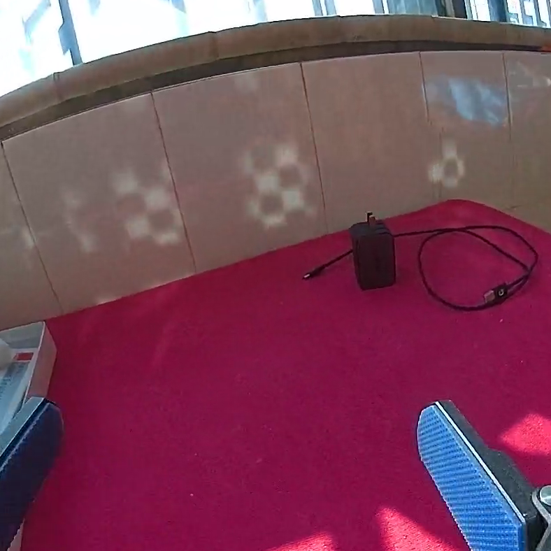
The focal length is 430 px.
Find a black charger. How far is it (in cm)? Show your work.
Location: (375, 254)
Endpoints: (369, 212), (376, 288)
Size in the image = √((376 − 369)² + (288 − 212)²) = 76 px
Real size ≈ 8.3 cm
Distance = focal length × real size ÷ size in the image = 430 × 8.3 ÷ 76 = 47.0 cm
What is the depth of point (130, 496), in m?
0.284
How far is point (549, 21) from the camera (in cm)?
78.6
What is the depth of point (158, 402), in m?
0.374
